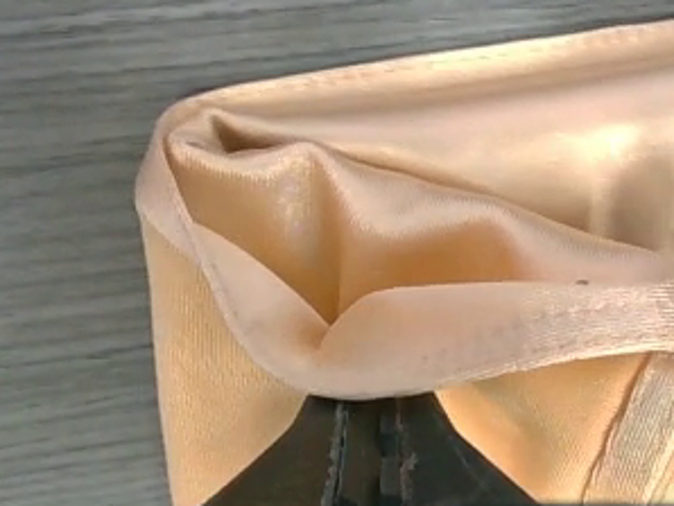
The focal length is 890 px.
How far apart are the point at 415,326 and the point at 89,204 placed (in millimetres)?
56

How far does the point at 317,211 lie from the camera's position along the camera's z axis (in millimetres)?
144

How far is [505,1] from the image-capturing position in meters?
0.148

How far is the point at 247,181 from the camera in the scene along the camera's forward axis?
5.50 inches

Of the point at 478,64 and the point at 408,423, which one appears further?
the point at 478,64

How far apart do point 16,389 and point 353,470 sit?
7.9 cm

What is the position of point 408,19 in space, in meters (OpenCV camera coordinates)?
(0.012, -0.038, 0.147)

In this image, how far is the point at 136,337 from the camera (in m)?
0.154

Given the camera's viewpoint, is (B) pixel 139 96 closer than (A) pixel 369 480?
No

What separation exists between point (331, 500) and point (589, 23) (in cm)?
10.1

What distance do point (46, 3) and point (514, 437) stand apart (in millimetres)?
103

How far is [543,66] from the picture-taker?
0.499 feet

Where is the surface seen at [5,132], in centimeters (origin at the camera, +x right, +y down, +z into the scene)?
(-5.1, -1.9, 14.2)

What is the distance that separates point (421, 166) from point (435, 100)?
0.038 feet

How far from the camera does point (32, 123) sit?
0.466 ft

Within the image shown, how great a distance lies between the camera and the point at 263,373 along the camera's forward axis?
14.8 cm

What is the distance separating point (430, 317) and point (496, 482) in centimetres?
4.8

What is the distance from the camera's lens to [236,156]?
0.141 metres

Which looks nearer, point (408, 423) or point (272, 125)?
point (408, 423)

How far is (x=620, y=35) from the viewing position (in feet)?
0.500

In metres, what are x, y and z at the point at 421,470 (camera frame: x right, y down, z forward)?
(0.009, 0.024, 0.095)
